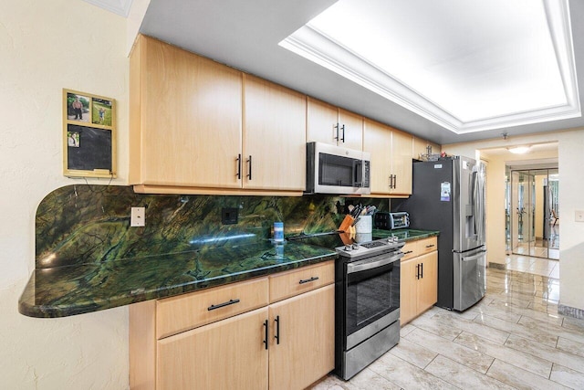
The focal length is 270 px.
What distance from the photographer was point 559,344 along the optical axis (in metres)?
2.36

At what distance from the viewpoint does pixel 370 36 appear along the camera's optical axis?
1.75 metres

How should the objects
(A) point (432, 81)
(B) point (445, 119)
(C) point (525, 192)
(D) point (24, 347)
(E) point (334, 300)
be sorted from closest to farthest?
1. (D) point (24, 347)
2. (E) point (334, 300)
3. (A) point (432, 81)
4. (B) point (445, 119)
5. (C) point (525, 192)

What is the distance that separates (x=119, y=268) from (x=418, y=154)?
3.48m

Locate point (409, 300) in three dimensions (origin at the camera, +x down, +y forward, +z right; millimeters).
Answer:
(1055, 2691, 1169)

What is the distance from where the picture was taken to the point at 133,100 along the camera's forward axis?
1.54 metres

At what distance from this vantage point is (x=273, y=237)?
2.28 m

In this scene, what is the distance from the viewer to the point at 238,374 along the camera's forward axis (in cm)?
141

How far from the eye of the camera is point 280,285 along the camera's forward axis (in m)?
1.58

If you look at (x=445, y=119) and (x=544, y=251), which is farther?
(x=544, y=251)

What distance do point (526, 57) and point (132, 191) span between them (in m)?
2.88

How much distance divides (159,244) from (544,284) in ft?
17.1

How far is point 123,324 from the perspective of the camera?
5.33 feet

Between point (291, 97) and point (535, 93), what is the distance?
2383 millimetres

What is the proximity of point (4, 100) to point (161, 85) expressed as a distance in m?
0.73

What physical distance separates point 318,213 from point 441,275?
167 cm

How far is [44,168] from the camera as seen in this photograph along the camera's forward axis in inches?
55.8

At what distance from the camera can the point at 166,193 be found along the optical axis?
1.52 m

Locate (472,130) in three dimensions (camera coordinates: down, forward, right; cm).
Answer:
(-80, 332, 222)

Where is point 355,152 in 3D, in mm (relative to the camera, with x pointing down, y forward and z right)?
(-396, 2492, 585)

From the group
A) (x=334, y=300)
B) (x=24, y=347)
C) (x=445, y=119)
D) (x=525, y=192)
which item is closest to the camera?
(x=24, y=347)

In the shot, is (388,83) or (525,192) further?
(525,192)

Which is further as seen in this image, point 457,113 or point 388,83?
point 457,113
